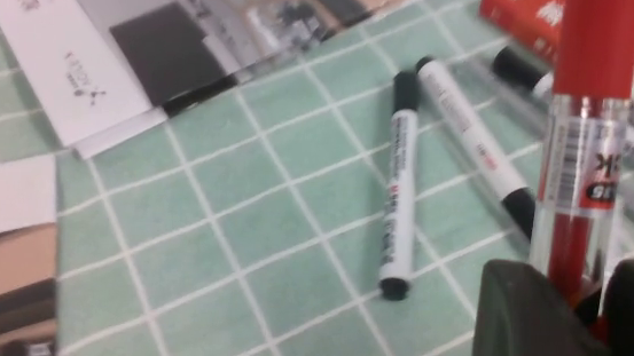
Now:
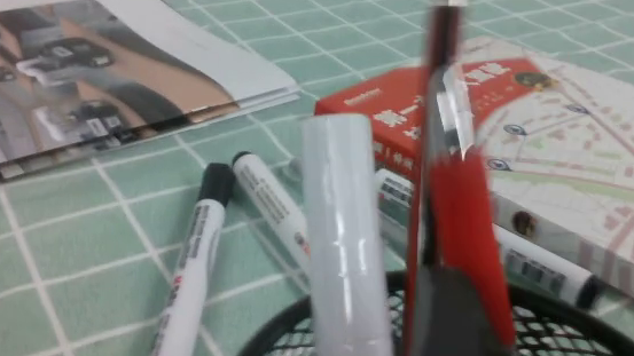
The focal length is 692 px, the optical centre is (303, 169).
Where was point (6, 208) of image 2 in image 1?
[246, 111]
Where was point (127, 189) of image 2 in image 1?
[333, 91]
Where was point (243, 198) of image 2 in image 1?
[428, 102]
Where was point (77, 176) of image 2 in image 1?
[291, 77]
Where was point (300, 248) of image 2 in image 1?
[483, 159]
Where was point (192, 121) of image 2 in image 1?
[374, 15]
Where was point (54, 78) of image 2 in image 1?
out of view
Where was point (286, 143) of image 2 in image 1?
[457, 37]
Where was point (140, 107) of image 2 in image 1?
[332, 4]
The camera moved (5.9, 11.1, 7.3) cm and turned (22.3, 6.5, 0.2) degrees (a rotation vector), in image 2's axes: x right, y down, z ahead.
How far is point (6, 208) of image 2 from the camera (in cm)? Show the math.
Match in image 1: (246, 111)
Lens distortion: small
With the camera's turn undone = (246, 111) rotated by (-22.3, -6.5, -0.2) degrees = (161, 389)
Shift in y = 389 − 208 = 181 px
Pixels from centre = 389 − 169 = 220 px
Depth = (focal length × move down − pixels from centre × move ahead) / shift = (692 × 11.1 − 220 × 7.3) / 181 = (7681.2 − 1606) / 181 = 6075.2 / 181 = 33.6 cm
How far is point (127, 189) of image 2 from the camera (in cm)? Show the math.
Match in image 1: (333, 91)
Lens distortion: small
With the camera's turn undone = (333, 91) rotated by (-22.3, -6.5, -0.2) degrees = (253, 366)
Shift in y = 366 − 189 = 177 px
Pixels from centre = 366 − 169 = 197 px
Depth = (focal length × move down − pixels from centre × move ahead) / shift = (692 × 11.1 − 197 × 7.3) / 177 = (7681.2 − 1438.1) / 177 = 6243.1 / 177 = 35.3 cm
